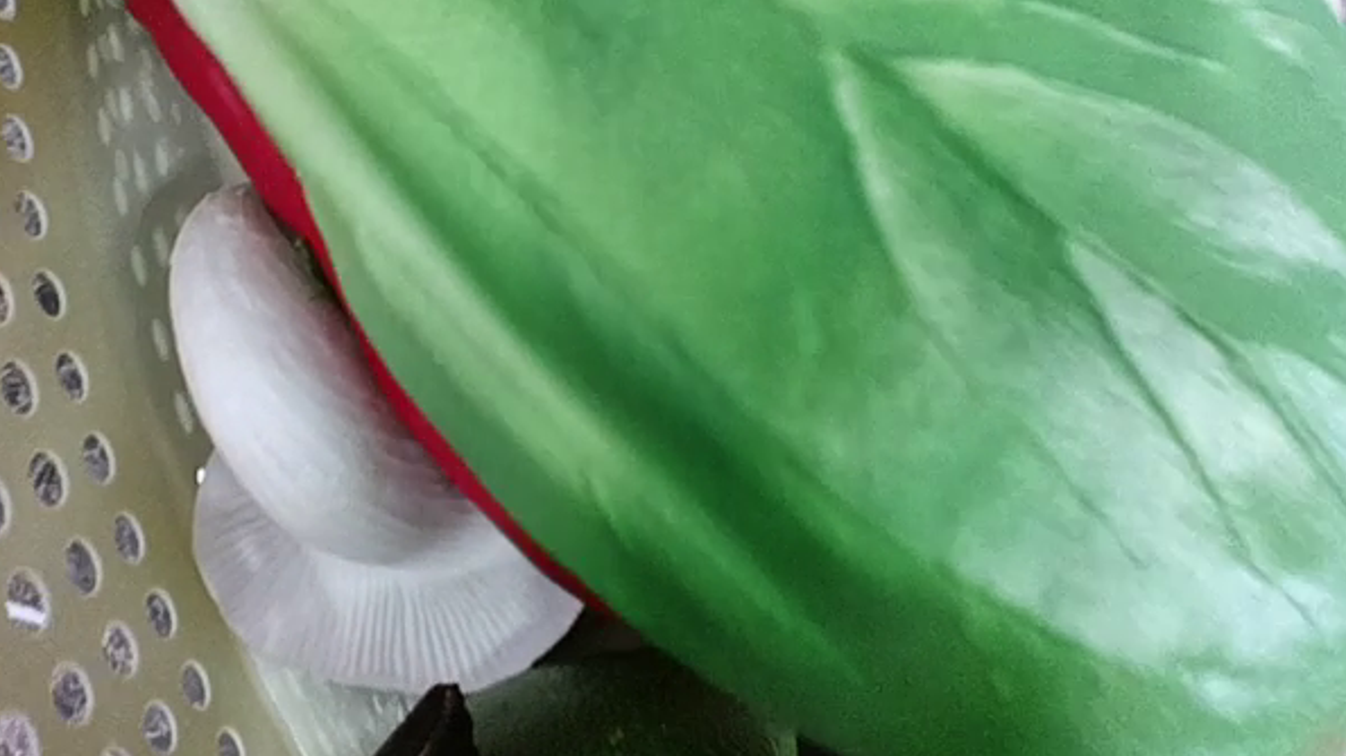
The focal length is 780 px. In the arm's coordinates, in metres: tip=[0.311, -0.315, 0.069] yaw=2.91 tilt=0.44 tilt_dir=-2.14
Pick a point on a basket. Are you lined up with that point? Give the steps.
Basket: at (93, 709)
Going straight down, the gripper lands at: (639, 717)
Offset right in the picture ≈ -0.081 m
Offset up in the picture ≈ -0.005 m
Picture right, in the arm's axes = (cos(yaw), sin(yaw)) = (cos(2.91), sin(2.91)) = (-0.973, 0.230)
Picture up, in the arm's axes = (-sin(yaw), cos(yaw)) = (-0.230, -0.973)
Move = offset right * picture right + offset up * picture up = -0.081 * (-0.973, 0.230) + (-0.005) * (-0.230, -0.973) = (0.080, -0.014) m
Target = tip + move = (0.311, -0.315) + (0.080, -0.014) = (0.391, -0.329) m
Length of the move = sqrt(0.080^2 + (-0.014)^2) = 0.081 m
Lined up (within 0.02 m)? 0.081 >= 0.02, so no
